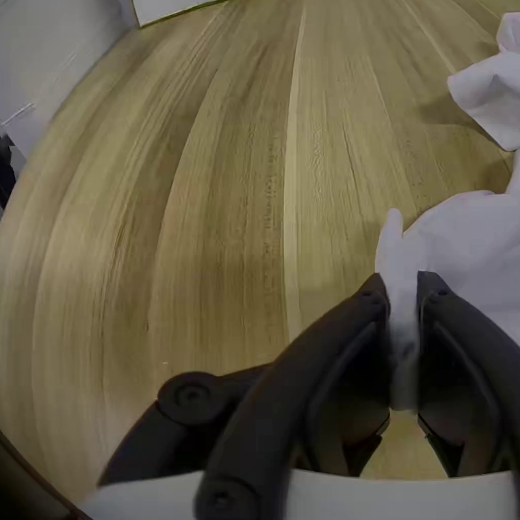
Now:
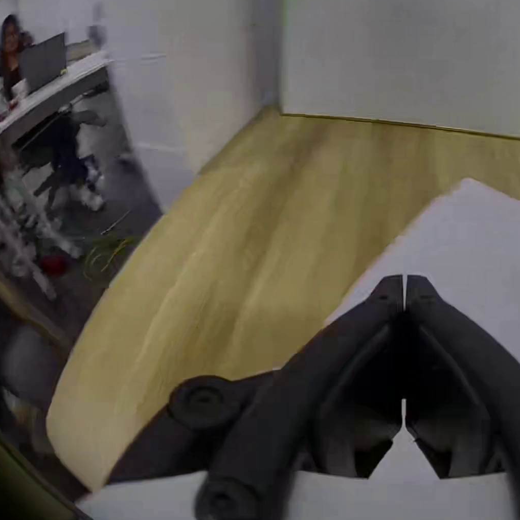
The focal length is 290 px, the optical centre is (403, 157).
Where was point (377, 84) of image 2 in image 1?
out of view
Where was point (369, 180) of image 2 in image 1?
[205, 51]
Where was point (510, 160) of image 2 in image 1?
out of view
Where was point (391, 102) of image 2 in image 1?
out of view
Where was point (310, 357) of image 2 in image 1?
on the gripper
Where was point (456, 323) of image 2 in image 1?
on the gripper
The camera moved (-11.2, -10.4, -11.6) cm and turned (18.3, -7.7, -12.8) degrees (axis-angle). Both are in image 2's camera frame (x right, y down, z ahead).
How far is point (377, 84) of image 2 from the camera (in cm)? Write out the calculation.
Match in image 1: out of view, so can't triangulate
Depth ≈ 58.3 cm
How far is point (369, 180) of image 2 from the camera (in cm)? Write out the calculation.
Match in image 1: (205, 51)
Lens distortion: too large to triangulate
Depth ≈ 44.1 cm
